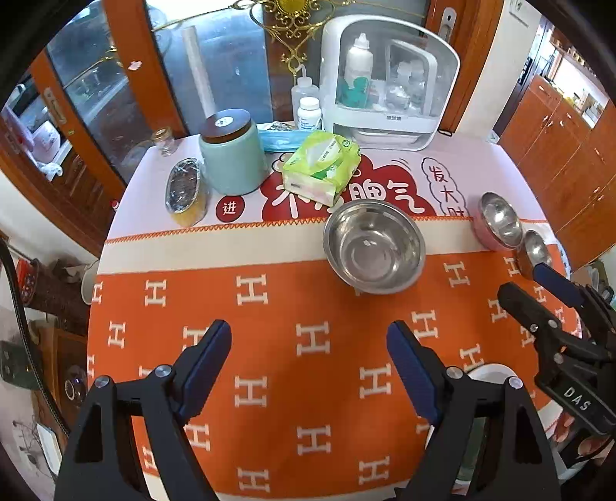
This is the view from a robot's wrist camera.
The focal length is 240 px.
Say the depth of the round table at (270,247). About 37.5 centimeters.
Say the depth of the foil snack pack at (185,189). About 37.2 centimeters.
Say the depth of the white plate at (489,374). About 26.7 centimeters.
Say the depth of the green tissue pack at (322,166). About 36.6 centimeters.
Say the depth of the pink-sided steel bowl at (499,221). About 35.9 centimeters.
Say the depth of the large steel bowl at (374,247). About 37.6 centimeters.
